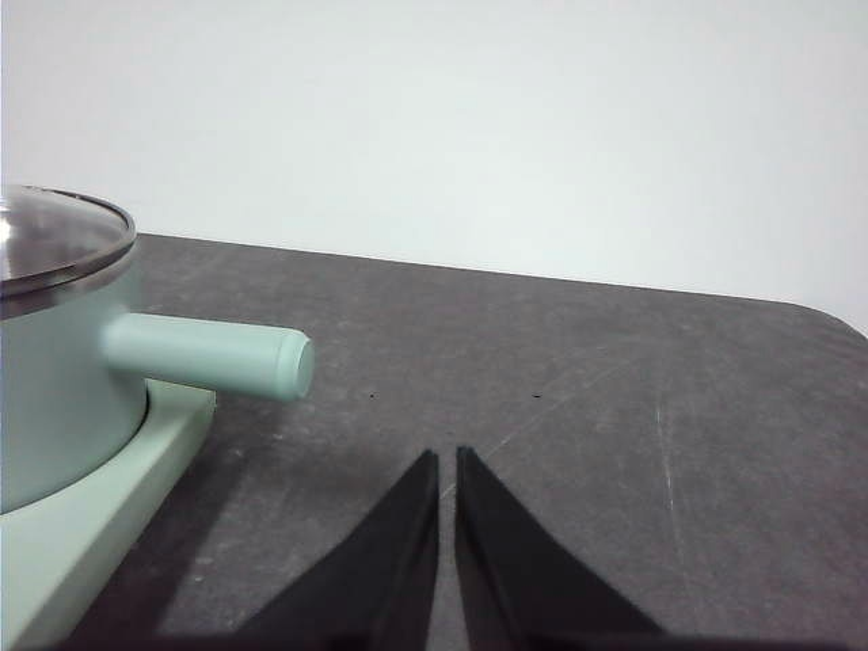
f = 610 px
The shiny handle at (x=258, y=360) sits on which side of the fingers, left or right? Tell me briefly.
Left, judging by the image.

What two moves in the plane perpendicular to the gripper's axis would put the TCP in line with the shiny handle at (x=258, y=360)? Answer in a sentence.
Shift 7.6 cm to the left and 3.1 cm down.

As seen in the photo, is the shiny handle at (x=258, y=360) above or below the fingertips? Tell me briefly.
The shiny handle at (x=258, y=360) appears above the fingertips in the photo.

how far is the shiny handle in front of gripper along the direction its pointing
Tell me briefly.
Roughly 12.1 cm.

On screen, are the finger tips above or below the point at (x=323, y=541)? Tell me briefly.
In the image, the finger tips are above the point at (x=323, y=541).

